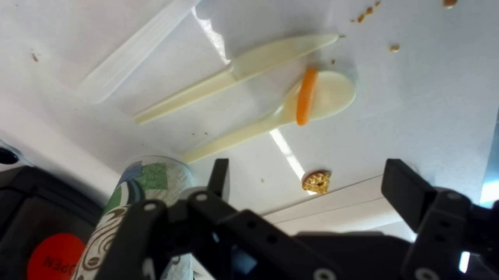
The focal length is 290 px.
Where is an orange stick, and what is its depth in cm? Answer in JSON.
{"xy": [307, 97], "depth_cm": 18.3}
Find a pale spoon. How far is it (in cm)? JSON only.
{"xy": [250, 131], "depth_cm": 22.1}
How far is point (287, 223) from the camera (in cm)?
33.0
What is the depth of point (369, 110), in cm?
21.0
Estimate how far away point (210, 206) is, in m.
0.109
